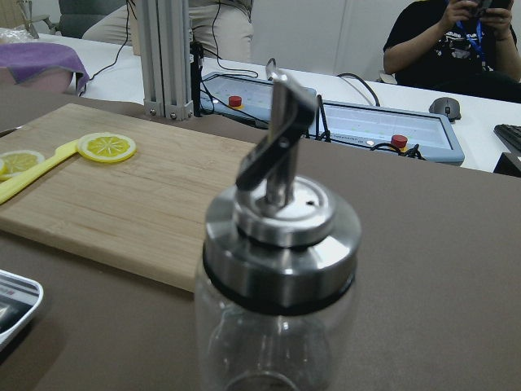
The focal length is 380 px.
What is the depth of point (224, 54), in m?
1.312
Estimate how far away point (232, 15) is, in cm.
138.9
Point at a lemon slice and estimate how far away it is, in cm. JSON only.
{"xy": [106, 147], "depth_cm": 43.4}
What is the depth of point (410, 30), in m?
1.581
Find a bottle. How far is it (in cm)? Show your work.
Pixel: (275, 297)
Endpoints: (205, 227), (360, 237)
Apparent size = sqrt((360 - 205)^2 + (237 - 227)^2) = 155 px
Actual size: about 5.4 cm
Distance from the camera = focal length * actual size / apparent size = 380 * 5.4 / 155 = 13.2 cm
